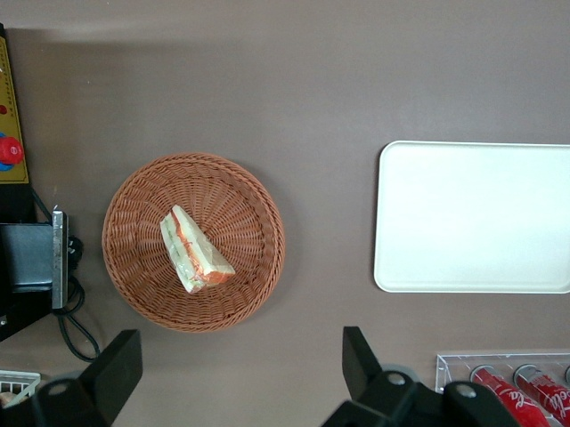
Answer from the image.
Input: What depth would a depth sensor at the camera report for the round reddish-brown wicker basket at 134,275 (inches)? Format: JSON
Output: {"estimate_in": 22.8}
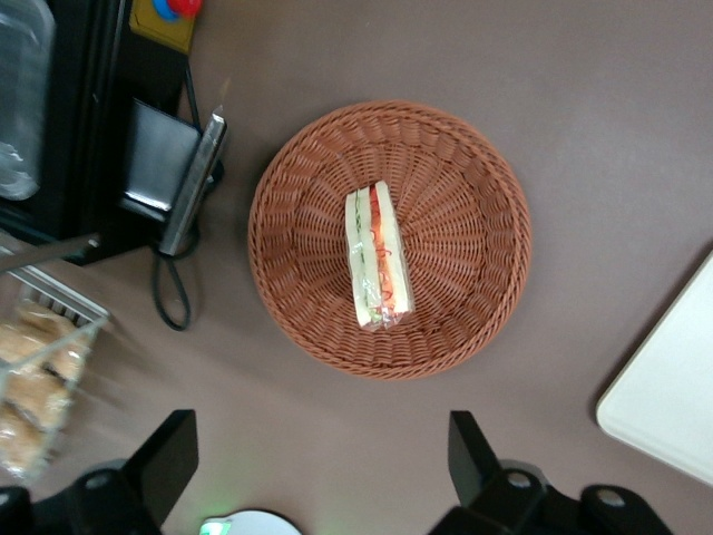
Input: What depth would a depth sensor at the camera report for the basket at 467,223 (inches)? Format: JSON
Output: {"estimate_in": 18.3}
